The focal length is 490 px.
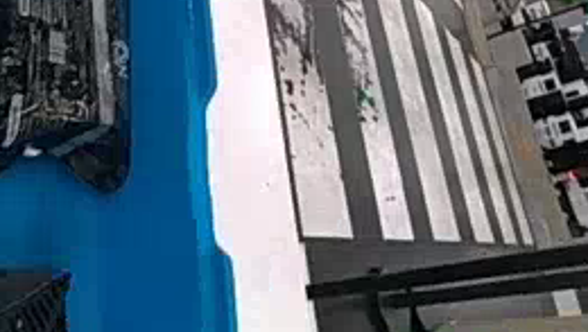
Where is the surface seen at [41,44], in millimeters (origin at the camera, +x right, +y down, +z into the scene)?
(-108, -52, 198)

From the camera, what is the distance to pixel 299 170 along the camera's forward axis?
196.5 centimetres

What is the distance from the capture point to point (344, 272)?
2.052 meters

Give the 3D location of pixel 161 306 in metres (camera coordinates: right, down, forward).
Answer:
(-0.062, 0.065, 0.230)

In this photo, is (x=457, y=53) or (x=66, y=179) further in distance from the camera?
(x=457, y=53)

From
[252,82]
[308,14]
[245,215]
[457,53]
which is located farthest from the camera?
[457,53]

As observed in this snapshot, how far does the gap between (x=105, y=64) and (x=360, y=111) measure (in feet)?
8.042

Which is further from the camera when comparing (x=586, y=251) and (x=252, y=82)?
(x=586, y=251)

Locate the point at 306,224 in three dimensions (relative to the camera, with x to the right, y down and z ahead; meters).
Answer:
(0.042, 0.219, 1.894)

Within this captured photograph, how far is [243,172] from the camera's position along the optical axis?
1.253ft

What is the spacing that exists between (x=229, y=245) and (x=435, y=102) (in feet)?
12.133

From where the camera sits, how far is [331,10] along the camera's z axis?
8.745ft

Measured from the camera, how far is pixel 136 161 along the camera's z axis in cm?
25.0

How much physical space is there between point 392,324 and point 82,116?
2.150m

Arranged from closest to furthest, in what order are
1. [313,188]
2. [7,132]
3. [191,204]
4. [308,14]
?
[7,132] → [191,204] → [313,188] → [308,14]

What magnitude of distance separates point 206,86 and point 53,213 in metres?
0.100

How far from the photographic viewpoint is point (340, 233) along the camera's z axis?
209.9 cm

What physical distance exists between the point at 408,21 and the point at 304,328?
3.737m

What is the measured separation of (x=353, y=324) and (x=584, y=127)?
5611mm

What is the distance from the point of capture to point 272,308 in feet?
1.217

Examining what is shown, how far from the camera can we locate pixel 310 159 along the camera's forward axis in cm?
206.0

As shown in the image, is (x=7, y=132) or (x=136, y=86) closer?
(x=7, y=132)

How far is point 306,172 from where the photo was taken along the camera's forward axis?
6.548ft
